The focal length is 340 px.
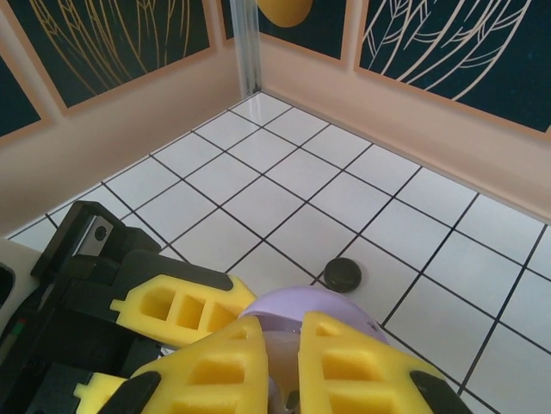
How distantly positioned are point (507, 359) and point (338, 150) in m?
0.405

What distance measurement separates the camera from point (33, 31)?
1.590 ft

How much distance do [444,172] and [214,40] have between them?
1.730ft

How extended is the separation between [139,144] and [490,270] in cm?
65.0

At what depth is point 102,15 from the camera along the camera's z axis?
53.8cm

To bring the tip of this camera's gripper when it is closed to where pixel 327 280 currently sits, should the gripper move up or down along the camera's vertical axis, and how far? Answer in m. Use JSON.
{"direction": "down", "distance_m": 0.057}

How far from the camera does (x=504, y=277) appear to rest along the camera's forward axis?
0.448 m

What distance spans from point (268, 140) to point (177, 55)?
0.245 m

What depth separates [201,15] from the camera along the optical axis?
2.172 ft

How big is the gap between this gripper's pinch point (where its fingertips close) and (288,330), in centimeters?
0.5

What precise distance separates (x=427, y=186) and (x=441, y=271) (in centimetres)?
16.4

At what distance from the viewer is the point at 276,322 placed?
0.098 m

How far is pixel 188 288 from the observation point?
0.380ft

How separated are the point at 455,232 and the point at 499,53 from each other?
0.824 feet

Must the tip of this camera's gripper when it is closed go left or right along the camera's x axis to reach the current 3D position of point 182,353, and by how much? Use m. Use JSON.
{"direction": "left", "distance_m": 0.021}

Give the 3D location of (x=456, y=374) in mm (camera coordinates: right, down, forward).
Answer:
(200, 181, 371)

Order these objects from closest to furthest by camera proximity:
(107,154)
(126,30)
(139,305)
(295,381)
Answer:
(295,381) < (139,305) < (126,30) < (107,154)

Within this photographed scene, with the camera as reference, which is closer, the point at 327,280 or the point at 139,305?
the point at 139,305

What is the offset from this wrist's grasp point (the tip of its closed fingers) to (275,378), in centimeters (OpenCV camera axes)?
(-0.2, 1.1, -0.1)

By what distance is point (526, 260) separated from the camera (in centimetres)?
46.2

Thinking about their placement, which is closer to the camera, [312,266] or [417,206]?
[312,266]

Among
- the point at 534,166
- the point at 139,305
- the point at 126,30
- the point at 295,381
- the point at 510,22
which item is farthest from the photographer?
the point at 126,30

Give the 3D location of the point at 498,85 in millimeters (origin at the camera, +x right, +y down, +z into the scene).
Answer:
(316, -176, 477)

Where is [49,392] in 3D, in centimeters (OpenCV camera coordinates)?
(-7.7, 6.2, 11.6)

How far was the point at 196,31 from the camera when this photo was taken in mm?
671

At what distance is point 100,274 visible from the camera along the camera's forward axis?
0.117 m

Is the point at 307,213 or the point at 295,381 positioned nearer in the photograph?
the point at 295,381
